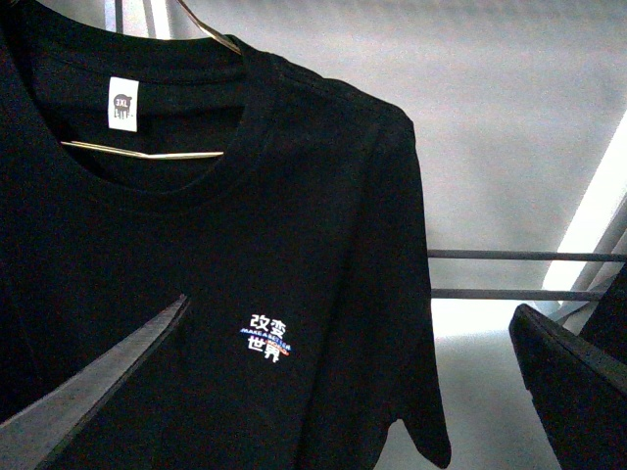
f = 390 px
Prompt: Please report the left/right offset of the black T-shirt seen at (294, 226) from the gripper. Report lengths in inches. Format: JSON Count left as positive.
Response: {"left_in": 0.9}

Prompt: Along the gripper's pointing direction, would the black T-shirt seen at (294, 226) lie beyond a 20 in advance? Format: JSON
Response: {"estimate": false}

